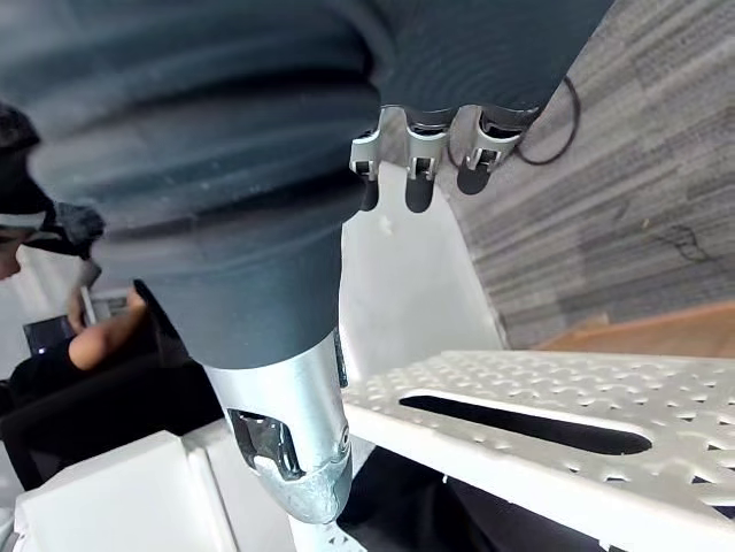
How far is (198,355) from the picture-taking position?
66mm

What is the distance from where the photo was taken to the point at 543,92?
106mm

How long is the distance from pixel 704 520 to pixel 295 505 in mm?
102

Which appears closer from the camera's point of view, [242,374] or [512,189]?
[242,374]

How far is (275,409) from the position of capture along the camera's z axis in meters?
0.07

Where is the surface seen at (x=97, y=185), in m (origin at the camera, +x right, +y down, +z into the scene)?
(-0.033, -0.013, 0.044)

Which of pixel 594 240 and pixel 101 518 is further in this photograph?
pixel 594 240

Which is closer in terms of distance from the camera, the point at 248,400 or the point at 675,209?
the point at 248,400

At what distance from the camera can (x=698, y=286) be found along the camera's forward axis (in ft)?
1.54

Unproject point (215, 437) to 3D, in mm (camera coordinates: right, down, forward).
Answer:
(-165, 171, 400)

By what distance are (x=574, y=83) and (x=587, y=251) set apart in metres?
0.27

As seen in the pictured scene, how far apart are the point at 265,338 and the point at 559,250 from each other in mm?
671

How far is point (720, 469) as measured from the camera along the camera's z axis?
0.329 feet

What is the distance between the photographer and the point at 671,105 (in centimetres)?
45.5

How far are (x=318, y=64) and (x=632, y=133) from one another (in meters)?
0.63

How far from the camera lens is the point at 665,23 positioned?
1.441ft

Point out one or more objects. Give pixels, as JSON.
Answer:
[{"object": "person", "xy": [97, 343]}]

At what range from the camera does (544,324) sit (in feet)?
2.17
